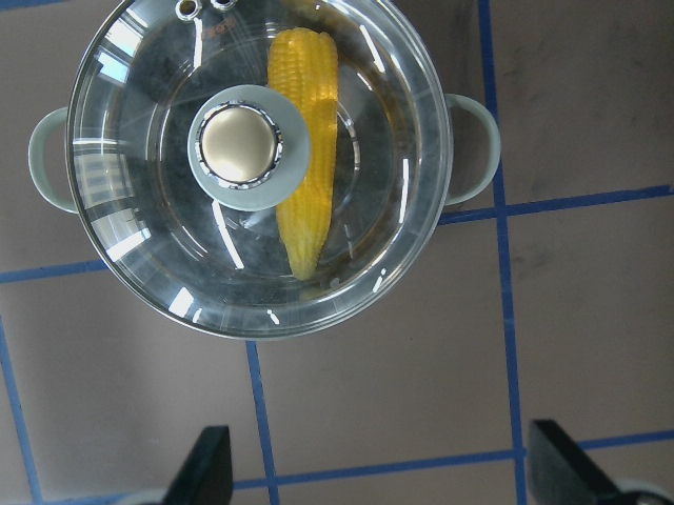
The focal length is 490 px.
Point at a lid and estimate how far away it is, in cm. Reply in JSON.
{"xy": [193, 153], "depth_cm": 26.5}
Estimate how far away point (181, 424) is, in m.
0.473
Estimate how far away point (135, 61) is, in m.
0.312
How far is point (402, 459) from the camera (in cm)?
47.6
